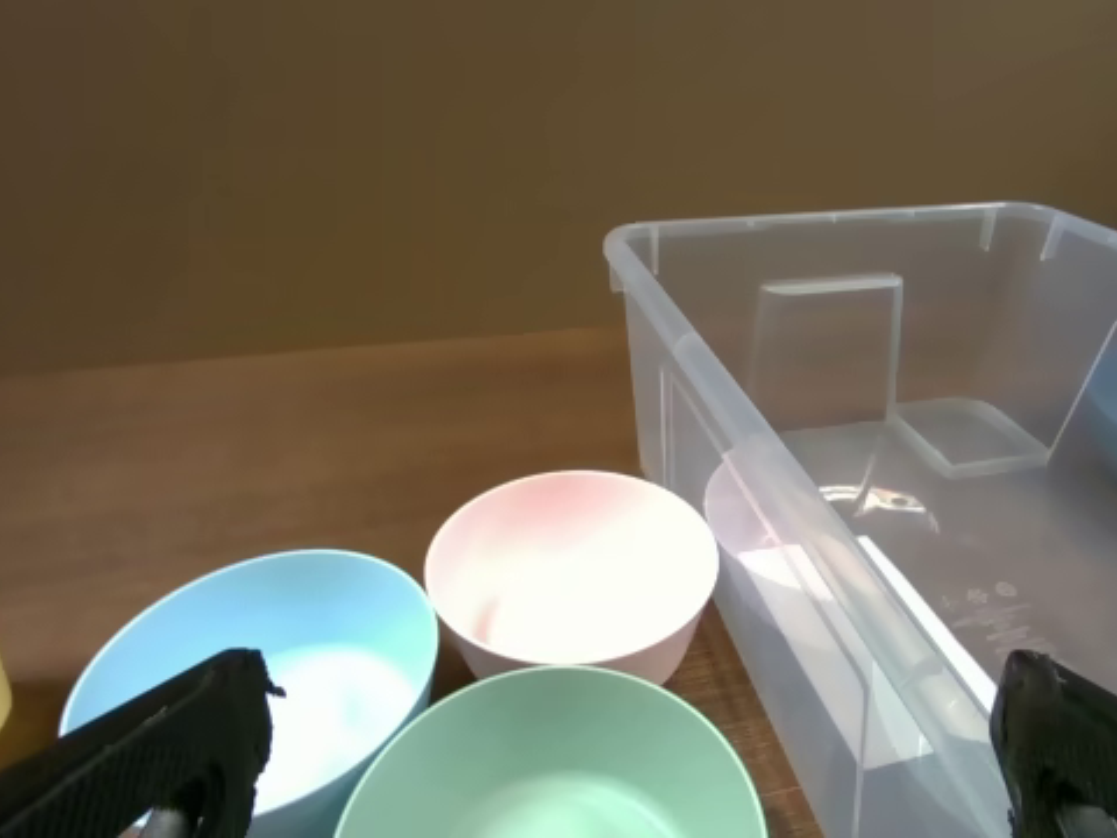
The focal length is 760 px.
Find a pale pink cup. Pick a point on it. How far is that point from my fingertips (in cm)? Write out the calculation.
Where the fingertips would meet: pixel (630, 689), depth: about 9.5 cm
Pale pink cup: pixel (571, 569), depth: about 35.8 cm
Forward = object depth - fingertip depth = 35.8 - 9.5 = 26.3 cm
Right of the fingertips: about -3.1 cm
Down from the fingertips: about 3.6 cm
Total distance = sqrt(forward^2 + right^2 + down^2) = sqrt(26.3^2 + (-3.1)^2 + 3.6^2) = 26.7 cm
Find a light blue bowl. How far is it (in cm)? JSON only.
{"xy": [322, 606], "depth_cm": 31.3}
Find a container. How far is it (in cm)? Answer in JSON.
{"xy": [1011, 431], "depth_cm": 48.2}
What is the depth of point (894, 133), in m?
0.597
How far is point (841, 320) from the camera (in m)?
0.452
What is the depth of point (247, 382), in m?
0.539
